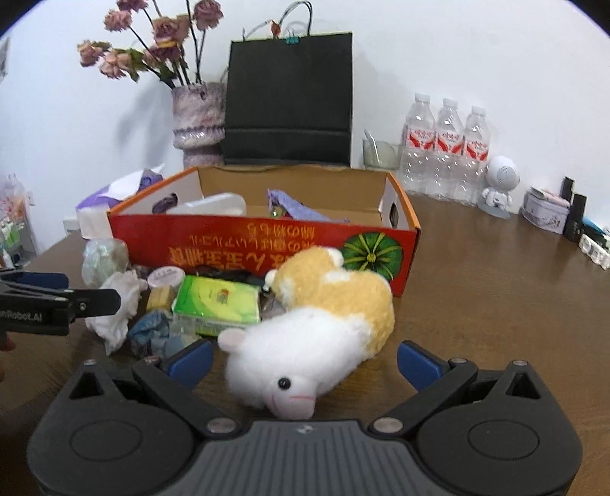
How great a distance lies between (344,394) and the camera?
0.572ft

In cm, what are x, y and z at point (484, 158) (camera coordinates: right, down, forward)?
(37.4, -24.6, 47.4)

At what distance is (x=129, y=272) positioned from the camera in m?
0.232

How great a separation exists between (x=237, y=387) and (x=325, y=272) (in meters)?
0.092

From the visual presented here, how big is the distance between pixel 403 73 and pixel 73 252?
0.715 metres

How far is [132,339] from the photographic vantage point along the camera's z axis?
188mm

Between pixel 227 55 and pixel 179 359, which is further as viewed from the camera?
pixel 227 55

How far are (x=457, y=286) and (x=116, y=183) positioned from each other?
500 millimetres

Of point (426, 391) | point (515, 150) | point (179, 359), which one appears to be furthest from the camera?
point (515, 150)

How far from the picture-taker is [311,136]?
48.8 cm

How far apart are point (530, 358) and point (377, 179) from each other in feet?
1.094

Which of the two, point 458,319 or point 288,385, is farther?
point 458,319

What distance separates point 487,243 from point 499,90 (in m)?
0.389

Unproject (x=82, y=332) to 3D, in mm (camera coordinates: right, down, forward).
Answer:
(-213, 54, 203)

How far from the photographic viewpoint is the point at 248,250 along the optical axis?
0.840 feet

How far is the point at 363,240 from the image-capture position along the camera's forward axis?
23.4cm

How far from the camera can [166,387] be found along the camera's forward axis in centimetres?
6.9

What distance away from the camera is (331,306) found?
167mm

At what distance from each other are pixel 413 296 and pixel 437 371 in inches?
7.16

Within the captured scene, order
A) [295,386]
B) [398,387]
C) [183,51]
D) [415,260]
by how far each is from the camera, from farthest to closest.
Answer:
[183,51]
[415,260]
[398,387]
[295,386]

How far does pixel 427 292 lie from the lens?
271 mm

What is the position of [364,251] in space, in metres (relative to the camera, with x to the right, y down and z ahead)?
(0.050, -0.021, 0.240)

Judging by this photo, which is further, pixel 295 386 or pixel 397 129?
pixel 397 129
